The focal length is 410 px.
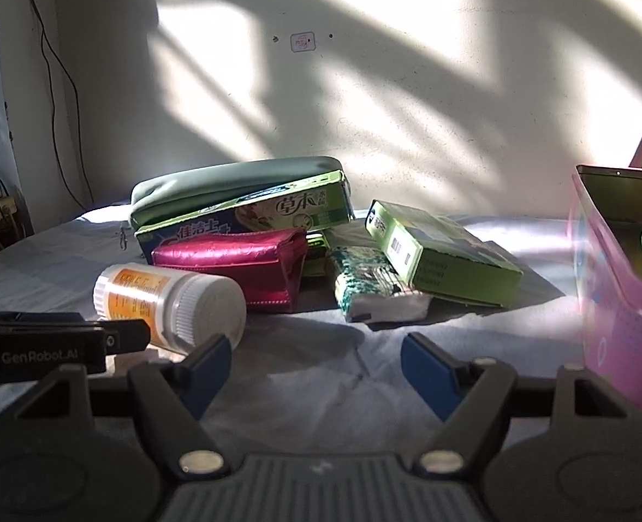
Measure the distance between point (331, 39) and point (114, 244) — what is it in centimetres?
36.5

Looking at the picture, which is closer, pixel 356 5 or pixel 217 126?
pixel 356 5

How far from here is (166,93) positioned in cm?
57.4

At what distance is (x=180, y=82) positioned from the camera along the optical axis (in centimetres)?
55.3

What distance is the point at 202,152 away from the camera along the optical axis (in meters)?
0.592

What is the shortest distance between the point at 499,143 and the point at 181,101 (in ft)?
1.510

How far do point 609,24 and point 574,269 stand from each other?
27.0cm

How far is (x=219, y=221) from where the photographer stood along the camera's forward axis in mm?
345

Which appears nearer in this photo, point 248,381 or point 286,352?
point 248,381

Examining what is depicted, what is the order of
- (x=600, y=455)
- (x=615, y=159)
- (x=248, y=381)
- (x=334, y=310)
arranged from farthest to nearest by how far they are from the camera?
(x=615, y=159) → (x=334, y=310) → (x=248, y=381) → (x=600, y=455)

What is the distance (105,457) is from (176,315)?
0.167 meters

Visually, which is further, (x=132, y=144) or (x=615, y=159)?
(x=132, y=144)

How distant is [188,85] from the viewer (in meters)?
0.551

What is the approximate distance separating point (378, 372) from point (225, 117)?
0.461 metres

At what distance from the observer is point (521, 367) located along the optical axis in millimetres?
193

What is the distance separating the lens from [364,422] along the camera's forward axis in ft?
0.580

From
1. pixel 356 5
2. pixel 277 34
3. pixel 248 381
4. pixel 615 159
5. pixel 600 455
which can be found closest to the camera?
pixel 600 455

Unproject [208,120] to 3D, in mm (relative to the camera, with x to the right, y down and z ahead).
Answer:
(-167, -207, 563)

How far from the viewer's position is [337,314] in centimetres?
26.9

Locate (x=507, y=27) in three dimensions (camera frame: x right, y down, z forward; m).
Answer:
(0.199, -0.246, 0.345)

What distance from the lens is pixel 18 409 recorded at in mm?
61

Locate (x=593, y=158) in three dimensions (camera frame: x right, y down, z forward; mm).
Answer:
(299, -109, 362)

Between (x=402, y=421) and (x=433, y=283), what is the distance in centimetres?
9.0
